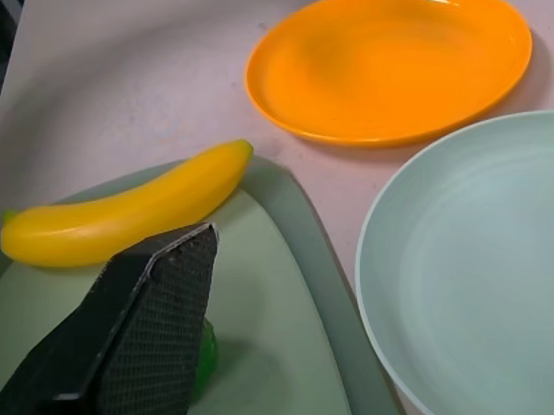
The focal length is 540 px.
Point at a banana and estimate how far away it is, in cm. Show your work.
Location: (80, 233)
Edge pixels: (6, 255), (240, 177)
Apparent size = √((240 - 6)² + (255 - 177)²) = 247 px
True size ≈ 12.8 cm
Depth = focal length · true size / apparent size = 540 · 12.8 / 247 = 28.0 cm
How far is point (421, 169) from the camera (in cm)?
27.8
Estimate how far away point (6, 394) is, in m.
0.057
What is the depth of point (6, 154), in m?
0.401
